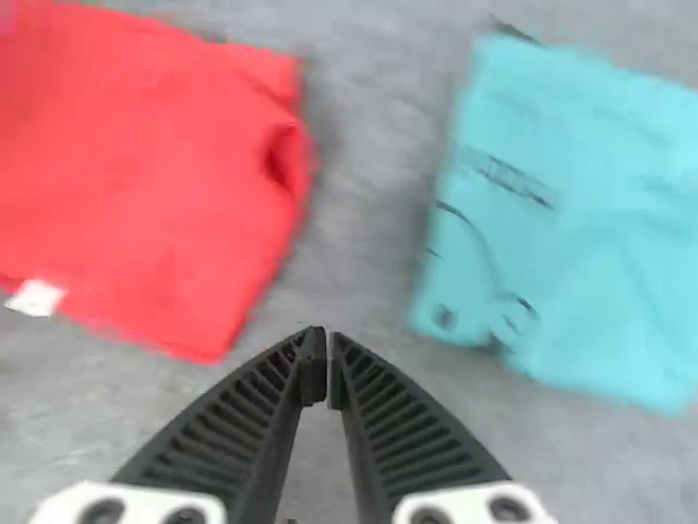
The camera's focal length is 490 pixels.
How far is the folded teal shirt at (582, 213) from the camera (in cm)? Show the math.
Actual size: about 16.6 cm
Endpoints: (544, 383), (616, 68)
Size in pixels = sqrt((616 - 544)^2 + (383 - 68)^2) = 323 px
Distance = focal length * actual size / size in pixels = 490 * 16.6 / 323 = 25.2 cm
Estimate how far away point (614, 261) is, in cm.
24.9
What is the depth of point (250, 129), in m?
0.24
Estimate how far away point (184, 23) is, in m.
0.27
